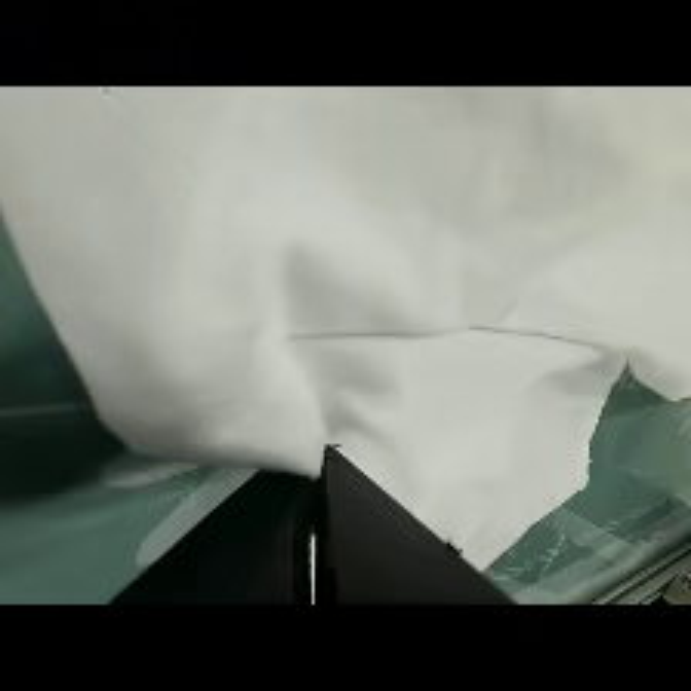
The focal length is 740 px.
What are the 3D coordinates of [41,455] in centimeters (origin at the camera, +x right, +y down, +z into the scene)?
(-5.1, 1.8, 13.5)

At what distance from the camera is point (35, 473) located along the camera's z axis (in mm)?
137

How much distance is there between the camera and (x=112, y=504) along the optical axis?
153 millimetres

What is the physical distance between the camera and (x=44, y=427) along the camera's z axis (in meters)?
0.132

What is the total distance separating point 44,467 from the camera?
137 mm

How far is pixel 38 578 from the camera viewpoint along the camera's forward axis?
0.152 meters

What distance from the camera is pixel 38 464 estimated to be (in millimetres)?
136

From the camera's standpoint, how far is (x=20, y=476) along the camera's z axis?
0.442 ft

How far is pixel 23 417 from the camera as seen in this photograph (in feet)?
0.422

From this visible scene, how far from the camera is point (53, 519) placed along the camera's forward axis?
14.6 centimetres
